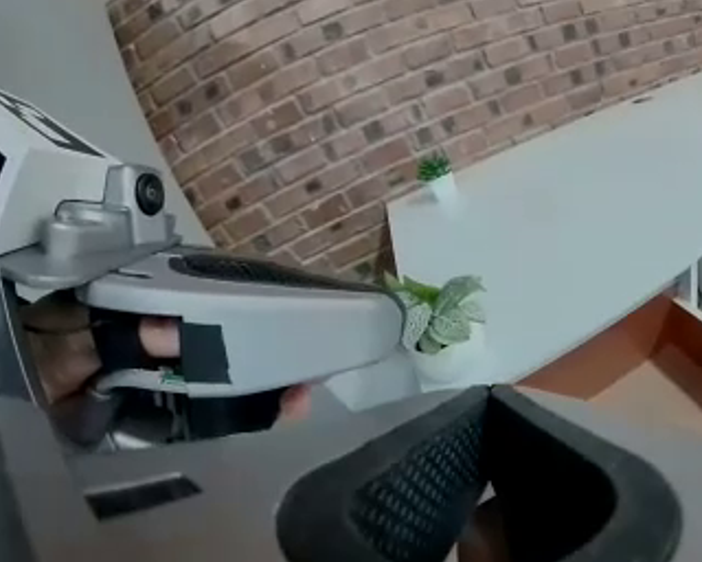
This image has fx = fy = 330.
The camera sees the spot at [575, 271] at a depth of 27.8 cm.
The camera depth at the spot at [216, 108] is 73.1 cm.
The distance separating the spot at [575, 271] and the spot at [442, 378] is roughly 17.4 cm.
